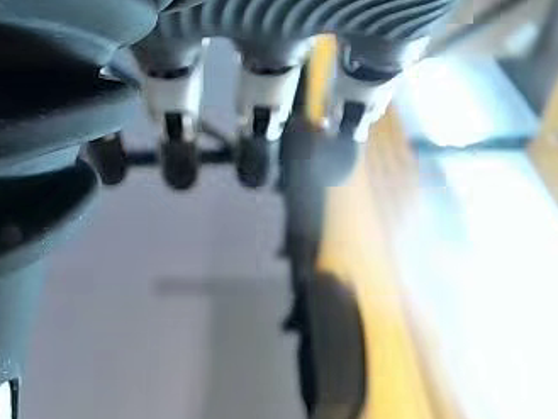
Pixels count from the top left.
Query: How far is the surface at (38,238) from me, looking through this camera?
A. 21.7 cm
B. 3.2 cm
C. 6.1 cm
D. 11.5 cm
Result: C
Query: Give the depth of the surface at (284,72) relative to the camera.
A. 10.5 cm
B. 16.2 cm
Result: B
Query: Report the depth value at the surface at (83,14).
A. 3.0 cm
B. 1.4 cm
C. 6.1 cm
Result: C
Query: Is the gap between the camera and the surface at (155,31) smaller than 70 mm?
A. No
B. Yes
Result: A
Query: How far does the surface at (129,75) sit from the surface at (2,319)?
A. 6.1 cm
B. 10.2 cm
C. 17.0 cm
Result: B
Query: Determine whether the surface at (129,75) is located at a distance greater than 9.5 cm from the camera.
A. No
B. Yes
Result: B
